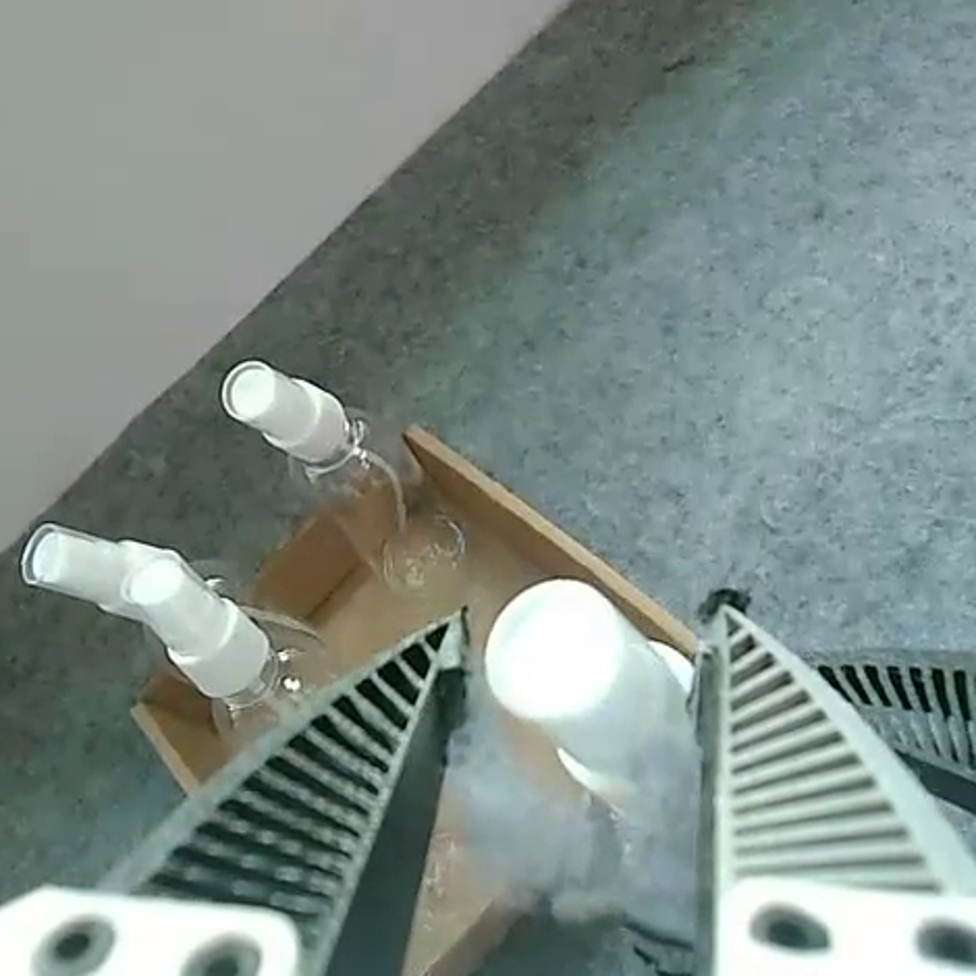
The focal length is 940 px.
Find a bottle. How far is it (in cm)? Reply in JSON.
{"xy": [358, 466], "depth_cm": 31.5}
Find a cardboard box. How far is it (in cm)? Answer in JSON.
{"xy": [312, 580], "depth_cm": 38.5}
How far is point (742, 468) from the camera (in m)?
0.37
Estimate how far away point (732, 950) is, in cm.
7.2
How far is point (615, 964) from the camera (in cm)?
29.7
